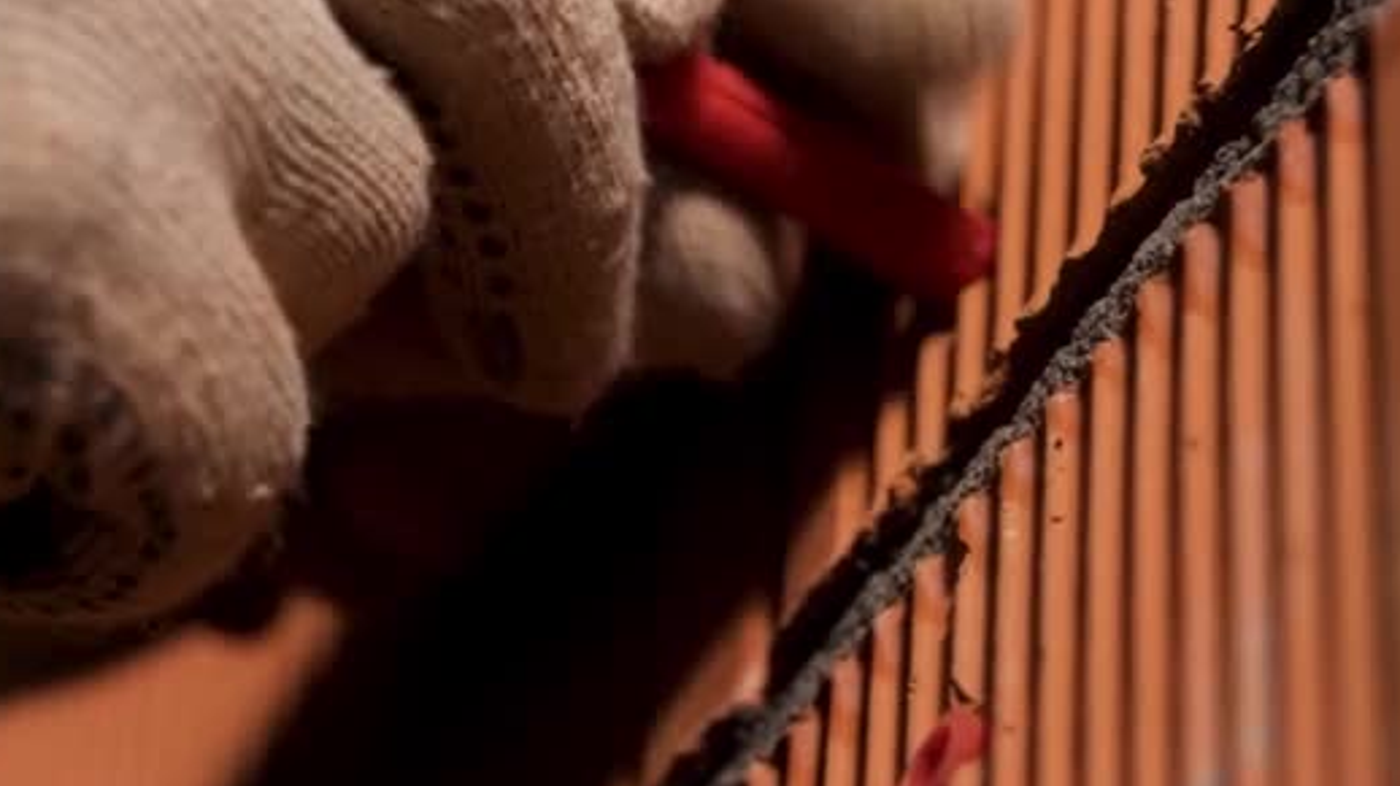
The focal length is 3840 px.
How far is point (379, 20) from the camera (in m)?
0.34
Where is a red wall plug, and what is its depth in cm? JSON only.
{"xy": [814, 176], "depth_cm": 40.7}
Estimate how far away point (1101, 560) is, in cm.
37.3
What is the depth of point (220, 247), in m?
0.31
